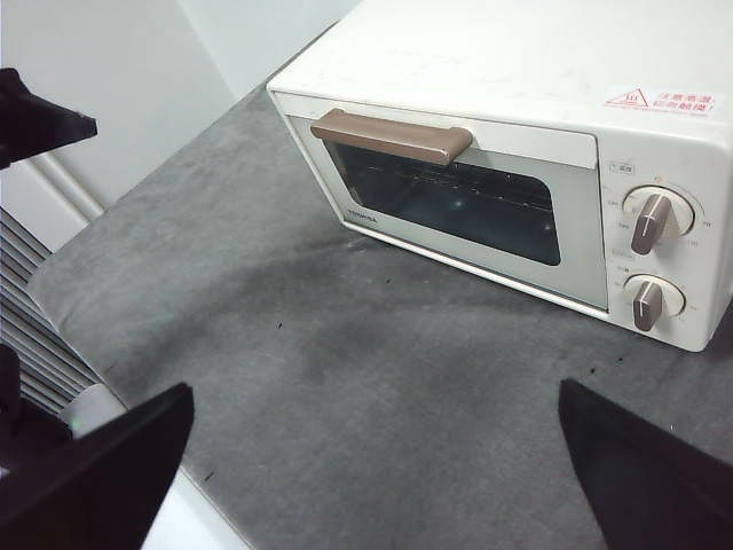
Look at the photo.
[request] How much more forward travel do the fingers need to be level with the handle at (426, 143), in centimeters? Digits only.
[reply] 24.0
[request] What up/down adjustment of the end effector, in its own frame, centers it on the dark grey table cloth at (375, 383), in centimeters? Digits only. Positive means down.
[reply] 18.4
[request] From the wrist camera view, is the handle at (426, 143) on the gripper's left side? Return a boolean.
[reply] False
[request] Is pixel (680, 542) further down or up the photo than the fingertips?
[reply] Down
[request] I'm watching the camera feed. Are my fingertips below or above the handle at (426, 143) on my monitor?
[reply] Below
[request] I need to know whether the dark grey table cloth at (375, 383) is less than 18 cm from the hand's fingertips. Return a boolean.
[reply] False
